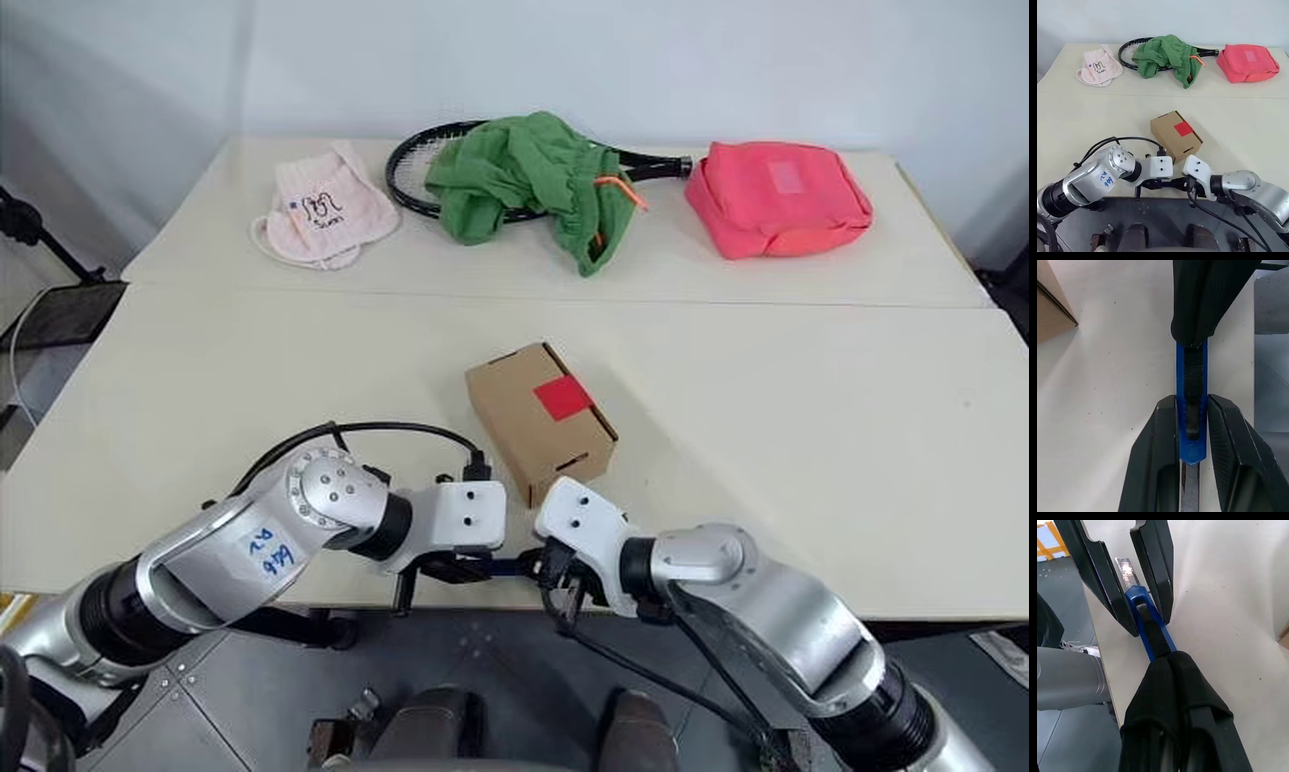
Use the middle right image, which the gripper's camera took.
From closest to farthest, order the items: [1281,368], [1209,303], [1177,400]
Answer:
[1209,303]
[1177,400]
[1281,368]

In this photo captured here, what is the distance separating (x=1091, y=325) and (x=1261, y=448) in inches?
4.02

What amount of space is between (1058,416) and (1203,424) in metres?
0.078

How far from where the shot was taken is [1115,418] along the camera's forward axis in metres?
0.112

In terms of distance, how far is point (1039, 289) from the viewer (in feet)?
0.236

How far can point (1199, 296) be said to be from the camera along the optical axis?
0.221 ft

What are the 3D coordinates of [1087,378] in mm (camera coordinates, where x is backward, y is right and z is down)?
(-114, -41, -4)

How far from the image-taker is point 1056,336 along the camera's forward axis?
11.7 cm

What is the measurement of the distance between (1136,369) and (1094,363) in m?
0.023

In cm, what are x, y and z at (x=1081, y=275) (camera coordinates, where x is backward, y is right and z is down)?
(-11.7, -4.6, -6.2)

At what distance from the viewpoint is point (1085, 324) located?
115 mm

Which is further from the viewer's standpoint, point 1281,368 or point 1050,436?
point 1281,368

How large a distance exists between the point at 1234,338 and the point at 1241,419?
0.052 metres

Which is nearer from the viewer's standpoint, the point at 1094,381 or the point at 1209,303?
the point at 1209,303

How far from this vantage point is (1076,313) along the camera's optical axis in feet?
0.381

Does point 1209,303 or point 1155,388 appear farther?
point 1155,388

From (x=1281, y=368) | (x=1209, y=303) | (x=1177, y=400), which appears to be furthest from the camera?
(x=1281, y=368)

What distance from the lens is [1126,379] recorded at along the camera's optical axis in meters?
0.112

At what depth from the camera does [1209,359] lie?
108mm

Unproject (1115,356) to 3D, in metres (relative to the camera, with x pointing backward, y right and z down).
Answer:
(-0.113, -0.026, -0.016)

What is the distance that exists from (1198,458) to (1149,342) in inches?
2.55

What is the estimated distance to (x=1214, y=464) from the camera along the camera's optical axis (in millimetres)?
78

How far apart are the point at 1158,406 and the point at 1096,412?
0.139ft
